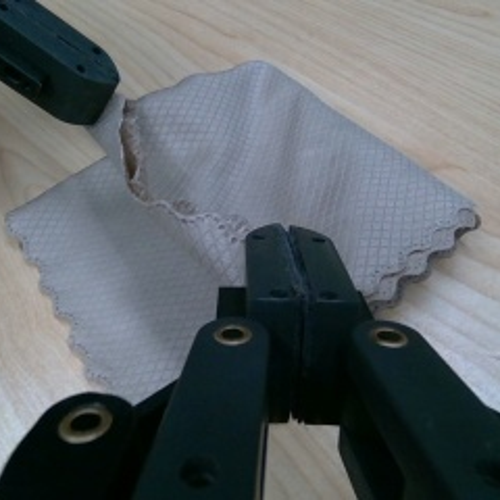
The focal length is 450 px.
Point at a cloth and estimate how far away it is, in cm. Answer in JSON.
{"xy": [236, 157], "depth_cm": 17.8}
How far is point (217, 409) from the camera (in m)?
0.06
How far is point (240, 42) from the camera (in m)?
0.24
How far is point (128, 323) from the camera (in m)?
0.15
